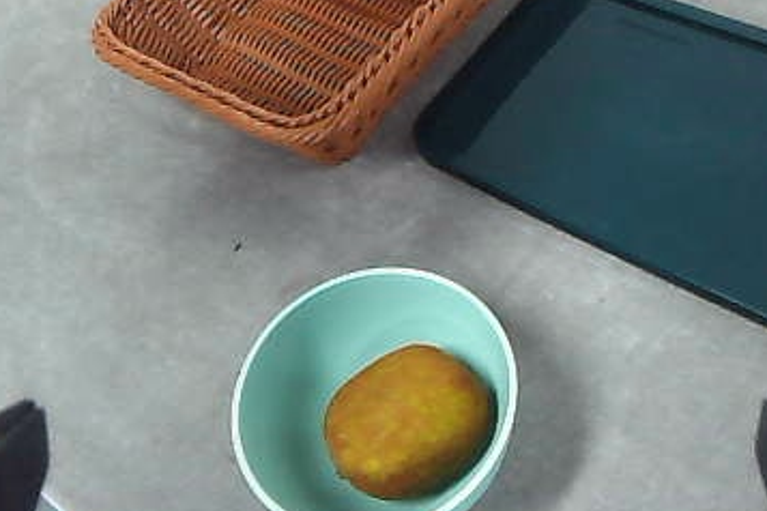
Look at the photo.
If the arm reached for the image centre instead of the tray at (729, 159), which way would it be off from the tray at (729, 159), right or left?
left
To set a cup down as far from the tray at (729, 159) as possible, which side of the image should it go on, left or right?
left
